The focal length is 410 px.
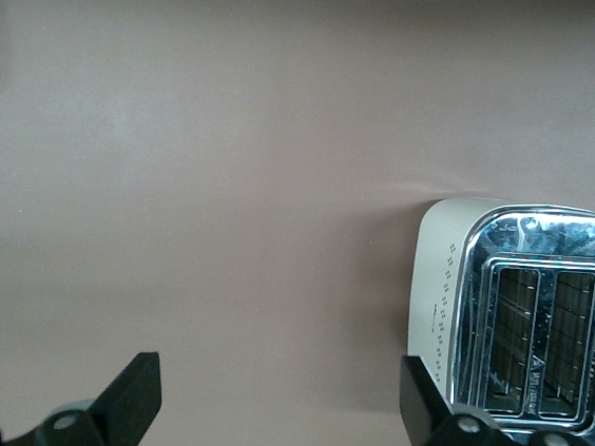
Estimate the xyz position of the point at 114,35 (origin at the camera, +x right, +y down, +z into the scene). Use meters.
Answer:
(-0.234, -0.241, 0.522)

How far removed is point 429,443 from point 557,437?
3.0 cm

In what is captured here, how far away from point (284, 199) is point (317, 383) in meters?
0.254

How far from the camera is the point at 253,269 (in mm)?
547

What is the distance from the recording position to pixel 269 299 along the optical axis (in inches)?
21.65

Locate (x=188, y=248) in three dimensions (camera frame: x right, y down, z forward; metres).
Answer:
(-0.144, 0.033, 0.546)

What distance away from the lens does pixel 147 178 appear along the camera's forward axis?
1.768 feet

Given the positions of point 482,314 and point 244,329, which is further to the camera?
point 244,329

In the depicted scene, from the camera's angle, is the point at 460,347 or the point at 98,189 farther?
the point at 98,189

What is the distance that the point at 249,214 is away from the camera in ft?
1.770

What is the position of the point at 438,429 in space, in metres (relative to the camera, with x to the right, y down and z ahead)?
(0.037, 0.054, 0.105)

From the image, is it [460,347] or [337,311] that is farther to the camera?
[337,311]

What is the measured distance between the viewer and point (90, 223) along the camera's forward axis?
0.547m

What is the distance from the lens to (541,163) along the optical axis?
52.2 cm

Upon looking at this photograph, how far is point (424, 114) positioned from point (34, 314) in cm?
58.5

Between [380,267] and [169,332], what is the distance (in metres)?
0.297

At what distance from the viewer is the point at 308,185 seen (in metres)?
0.533

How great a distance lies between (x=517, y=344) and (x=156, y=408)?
14.02 inches

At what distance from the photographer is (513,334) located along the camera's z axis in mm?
388

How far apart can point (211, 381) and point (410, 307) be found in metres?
0.288

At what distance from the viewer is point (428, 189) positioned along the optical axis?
52.9 cm
